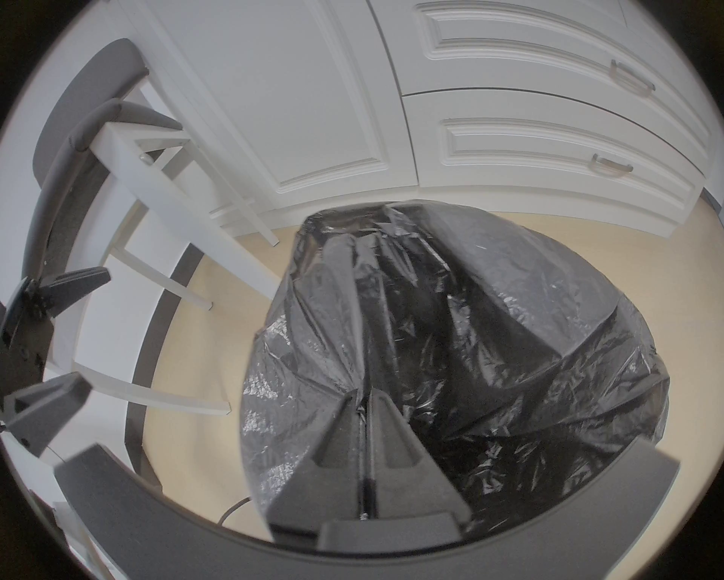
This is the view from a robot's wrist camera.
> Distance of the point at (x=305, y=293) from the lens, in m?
0.109 meters
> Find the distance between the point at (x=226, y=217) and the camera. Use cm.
60.1 centimeters
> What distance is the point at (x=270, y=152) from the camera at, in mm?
352 millimeters
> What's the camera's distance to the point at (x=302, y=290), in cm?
11.1 centimeters
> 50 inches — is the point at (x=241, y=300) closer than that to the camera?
yes
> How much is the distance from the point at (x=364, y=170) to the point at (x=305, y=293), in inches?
14.2 inches
